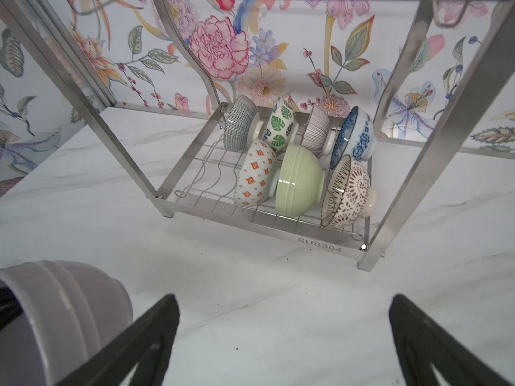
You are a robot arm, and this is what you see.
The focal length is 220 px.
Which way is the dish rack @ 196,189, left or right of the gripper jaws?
Left.
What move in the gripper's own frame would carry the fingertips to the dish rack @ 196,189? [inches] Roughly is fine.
7 inches to the left, then 5 inches down, then 14 inches forward.
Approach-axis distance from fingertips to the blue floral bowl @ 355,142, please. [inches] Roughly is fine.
~11 inches.
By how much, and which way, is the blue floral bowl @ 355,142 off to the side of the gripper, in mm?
126 millimetres to the right.
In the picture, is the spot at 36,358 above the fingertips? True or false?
False.
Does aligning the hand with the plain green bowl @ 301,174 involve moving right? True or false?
True.
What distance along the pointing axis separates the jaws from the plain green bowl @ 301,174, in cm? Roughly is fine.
~22 centimetres.
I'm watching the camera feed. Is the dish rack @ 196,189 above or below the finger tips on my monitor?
Above.
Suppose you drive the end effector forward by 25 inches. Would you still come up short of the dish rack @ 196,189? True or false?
False.
